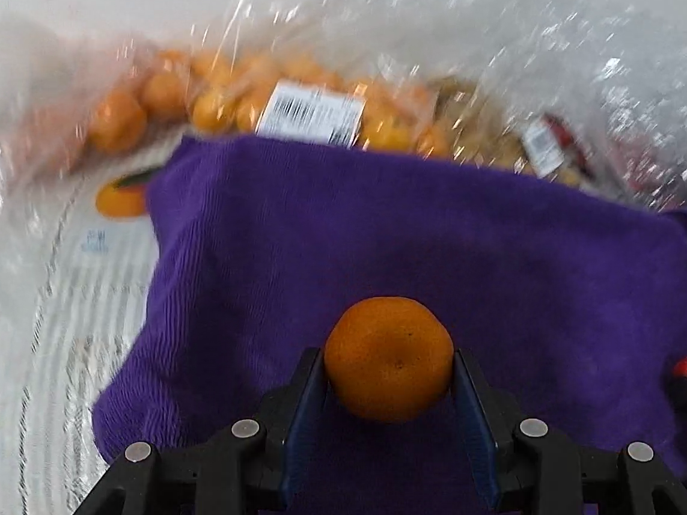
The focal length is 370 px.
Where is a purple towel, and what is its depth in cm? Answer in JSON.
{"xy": [576, 298], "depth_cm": 19.7}
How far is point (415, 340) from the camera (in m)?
0.110
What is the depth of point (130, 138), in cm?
17.6
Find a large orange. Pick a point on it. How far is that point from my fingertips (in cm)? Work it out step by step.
Where the fingertips would meet: pixel (387, 359), depth ≈ 13.1 cm
Large orange: pixel (389, 352), depth ≈ 10.8 cm
Forward = object depth − fingertip depth = 10.8 − 13.1 = -2.3 cm
Right of the fingertips ≈ 0.0 cm
Down from the fingertips ≈ -0.8 cm
Total distance = √(forward² + right² + down²) = √((-2.3)² + 0.0² + (-0.8)²) = 2.4 cm
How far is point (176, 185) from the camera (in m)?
0.149
